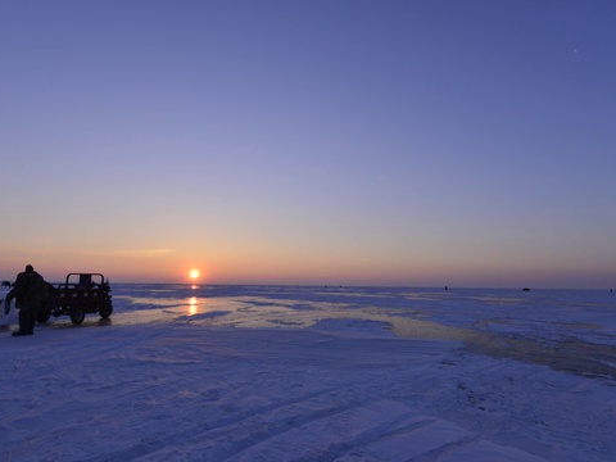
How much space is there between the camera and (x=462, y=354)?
40.5ft

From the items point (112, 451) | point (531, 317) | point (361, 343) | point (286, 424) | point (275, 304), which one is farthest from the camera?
point (275, 304)

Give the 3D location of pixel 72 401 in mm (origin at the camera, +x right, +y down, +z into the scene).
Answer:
(-3339, 2416, 6219)

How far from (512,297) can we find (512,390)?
62.6 metres

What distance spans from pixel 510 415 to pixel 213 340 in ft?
26.5

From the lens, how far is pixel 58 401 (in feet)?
20.3

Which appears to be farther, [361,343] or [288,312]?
[288,312]

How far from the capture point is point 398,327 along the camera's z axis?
748 inches

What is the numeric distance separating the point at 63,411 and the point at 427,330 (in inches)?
593

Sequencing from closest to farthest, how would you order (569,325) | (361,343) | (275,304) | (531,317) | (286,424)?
(286,424)
(361,343)
(569,325)
(531,317)
(275,304)

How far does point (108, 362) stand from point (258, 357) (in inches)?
127

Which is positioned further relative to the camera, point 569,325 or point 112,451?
point 569,325

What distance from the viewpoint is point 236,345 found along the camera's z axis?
39.2ft

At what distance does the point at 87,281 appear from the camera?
18319 mm

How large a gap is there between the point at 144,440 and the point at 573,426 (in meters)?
5.74

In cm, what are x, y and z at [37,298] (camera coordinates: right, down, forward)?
(-791, 199, 1279)

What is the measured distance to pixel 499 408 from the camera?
7213 mm

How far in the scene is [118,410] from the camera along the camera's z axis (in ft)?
19.3

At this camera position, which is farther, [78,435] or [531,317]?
[531,317]

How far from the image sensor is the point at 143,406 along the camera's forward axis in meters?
6.11

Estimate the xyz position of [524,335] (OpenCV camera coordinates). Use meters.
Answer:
(8.17, 3.99, 17.83)

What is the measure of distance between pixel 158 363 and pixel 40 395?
280 cm

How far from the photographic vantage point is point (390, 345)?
13.2 metres
